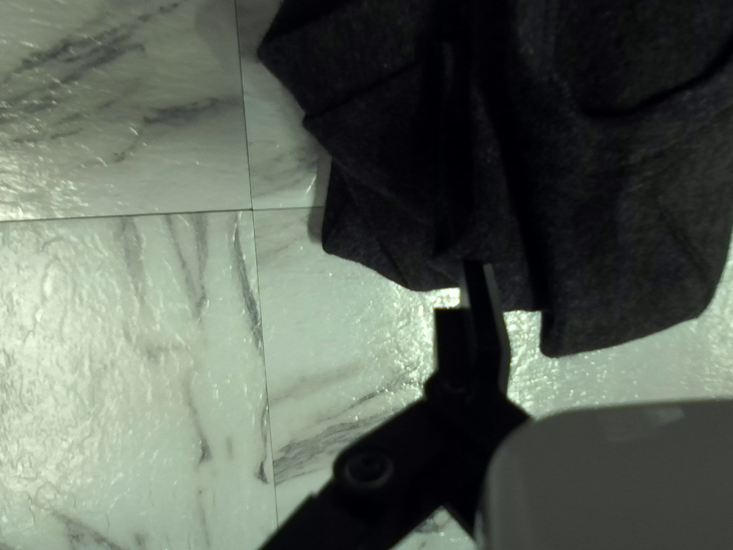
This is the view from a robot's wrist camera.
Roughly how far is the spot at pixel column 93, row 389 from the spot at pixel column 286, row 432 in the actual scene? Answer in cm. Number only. 8.2
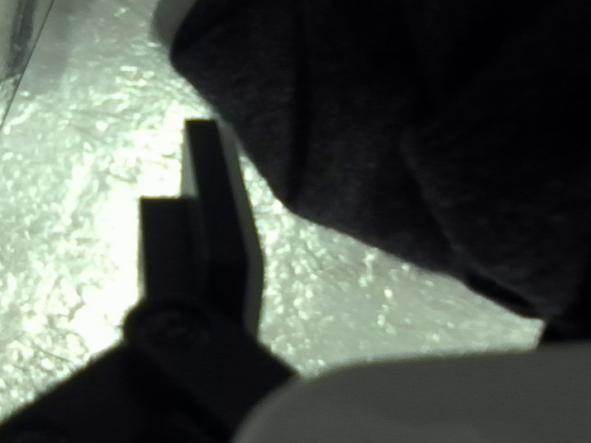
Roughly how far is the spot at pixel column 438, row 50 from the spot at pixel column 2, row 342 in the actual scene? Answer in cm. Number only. 11.2
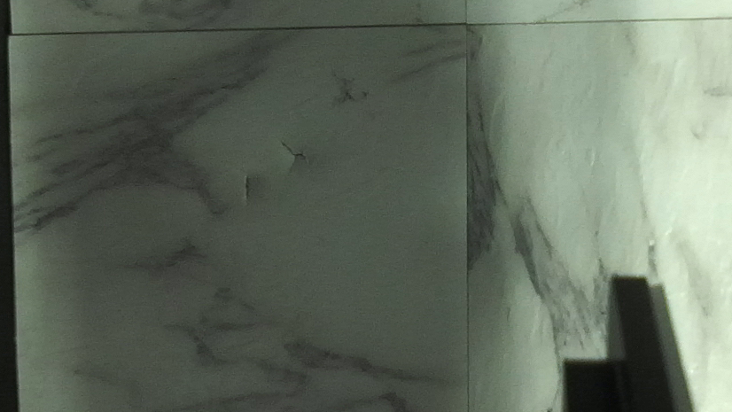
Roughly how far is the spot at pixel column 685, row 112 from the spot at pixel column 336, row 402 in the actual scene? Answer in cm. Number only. 14.5
